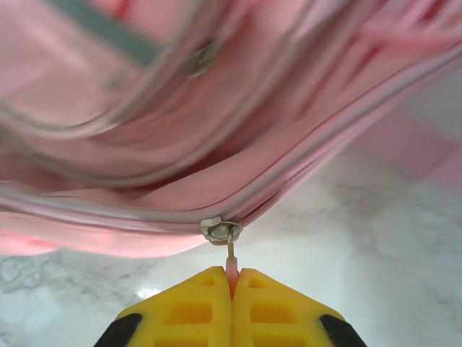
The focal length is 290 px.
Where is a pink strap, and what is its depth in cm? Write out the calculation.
Location: (426, 153)
Edge pixels: (406, 172), (427, 126)
Size in the image = √((427 - 406)² + (172 - 126)²) = 51 px
Physical size ≈ 2.6 cm
Depth = focal length × physical size / size in the image = 290 × 2.6 / 51 = 14.8 cm
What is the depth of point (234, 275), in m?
0.086
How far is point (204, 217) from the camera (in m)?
0.115
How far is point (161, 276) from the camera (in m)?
0.185
